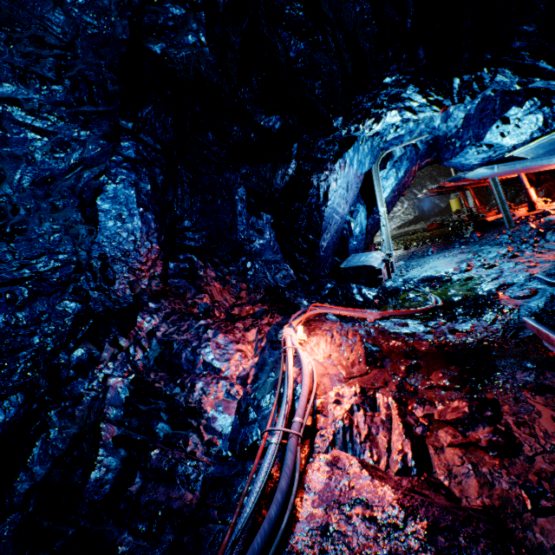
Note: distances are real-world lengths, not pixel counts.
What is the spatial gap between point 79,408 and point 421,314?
4933mm

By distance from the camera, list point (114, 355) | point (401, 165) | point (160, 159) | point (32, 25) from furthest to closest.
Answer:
point (401, 165) > point (160, 159) > point (114, 355) > point (32, 25)

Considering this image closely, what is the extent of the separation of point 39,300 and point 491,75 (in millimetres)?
6119

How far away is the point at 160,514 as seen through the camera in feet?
6.02

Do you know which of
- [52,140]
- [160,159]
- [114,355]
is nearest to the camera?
[52,140]

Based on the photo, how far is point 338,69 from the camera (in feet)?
12.1

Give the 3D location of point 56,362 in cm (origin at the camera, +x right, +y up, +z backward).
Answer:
(-217, -84, -273)

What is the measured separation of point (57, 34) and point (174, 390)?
314 centimetres

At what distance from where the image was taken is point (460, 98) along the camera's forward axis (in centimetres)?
421

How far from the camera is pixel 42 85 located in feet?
6.88

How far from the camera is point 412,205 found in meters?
23.2

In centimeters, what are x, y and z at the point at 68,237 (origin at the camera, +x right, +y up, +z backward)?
(-211, 41, -280)

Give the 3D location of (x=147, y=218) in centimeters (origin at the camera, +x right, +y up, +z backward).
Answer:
(-171, 77, -366)

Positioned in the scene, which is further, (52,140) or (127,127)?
(127,127)

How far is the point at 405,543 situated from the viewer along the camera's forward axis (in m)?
1.32

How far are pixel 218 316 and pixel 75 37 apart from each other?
11.2ft

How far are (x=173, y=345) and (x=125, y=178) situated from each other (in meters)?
2.09

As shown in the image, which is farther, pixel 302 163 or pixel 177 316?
pixel 302 163

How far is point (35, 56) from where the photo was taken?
202cm

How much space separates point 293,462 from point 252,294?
375 centimetres

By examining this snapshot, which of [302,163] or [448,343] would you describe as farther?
[302,163]

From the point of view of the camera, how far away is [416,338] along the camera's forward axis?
4.05 metres

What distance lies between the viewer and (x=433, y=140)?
876 cm
